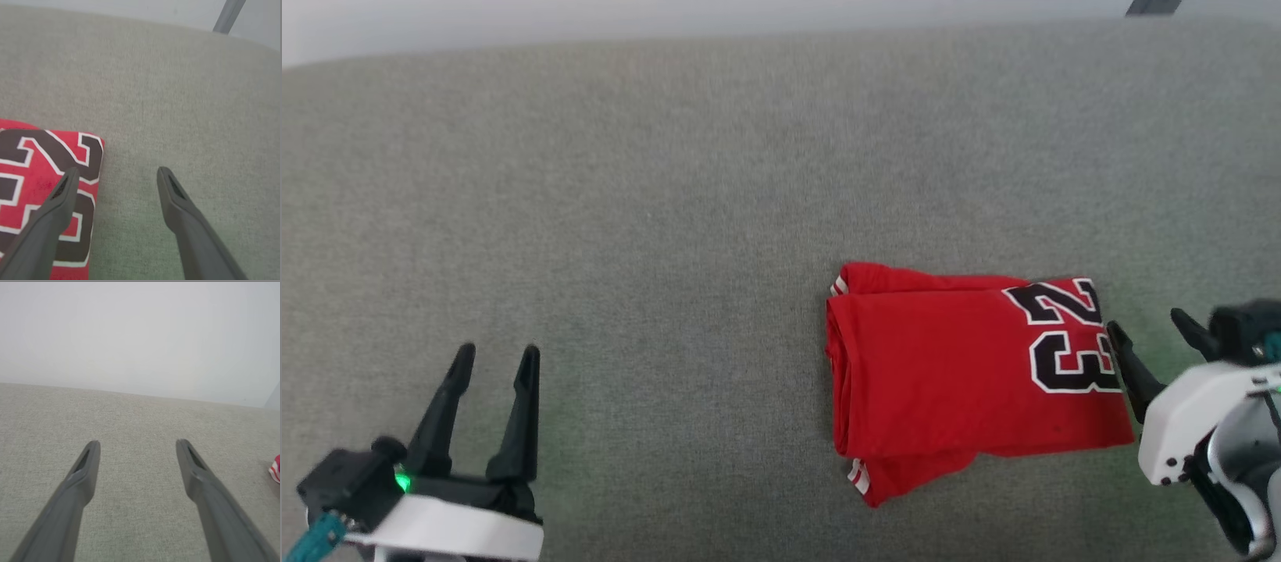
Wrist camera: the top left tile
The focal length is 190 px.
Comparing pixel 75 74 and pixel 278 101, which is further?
pixel 278 101

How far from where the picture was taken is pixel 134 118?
195 mm

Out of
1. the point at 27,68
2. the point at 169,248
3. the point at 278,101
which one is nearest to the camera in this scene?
the point at 169,248

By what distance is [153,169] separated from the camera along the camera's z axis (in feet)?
0.569

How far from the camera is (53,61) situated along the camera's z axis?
0.692ft

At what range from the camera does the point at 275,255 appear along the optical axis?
0.165 m

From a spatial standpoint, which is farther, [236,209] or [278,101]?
[278,101]

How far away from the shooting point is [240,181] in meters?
0.190

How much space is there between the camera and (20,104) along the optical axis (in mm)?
173

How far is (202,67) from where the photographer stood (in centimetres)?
26.7

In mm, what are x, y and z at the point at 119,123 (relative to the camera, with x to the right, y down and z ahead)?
(-20, -16, 188)

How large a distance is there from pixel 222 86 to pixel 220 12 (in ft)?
1.100

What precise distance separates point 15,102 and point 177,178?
0.169 m

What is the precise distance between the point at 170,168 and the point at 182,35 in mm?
228

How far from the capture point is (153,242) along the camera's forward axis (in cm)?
14.7

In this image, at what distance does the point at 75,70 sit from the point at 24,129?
11.6cm

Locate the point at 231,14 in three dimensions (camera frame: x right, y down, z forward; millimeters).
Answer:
(220, -301, 483)

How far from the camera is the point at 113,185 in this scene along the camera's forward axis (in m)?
0.158

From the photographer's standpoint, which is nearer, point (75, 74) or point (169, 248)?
point (169, 248)

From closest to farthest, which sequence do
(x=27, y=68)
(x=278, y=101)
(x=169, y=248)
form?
(x=169, y=248) → (x=27, y=68) → (x=278, y=101)

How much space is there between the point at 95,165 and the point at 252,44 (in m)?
0.346

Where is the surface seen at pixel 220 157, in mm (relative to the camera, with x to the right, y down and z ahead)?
(77, 17, 197)

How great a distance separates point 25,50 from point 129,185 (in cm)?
20.2
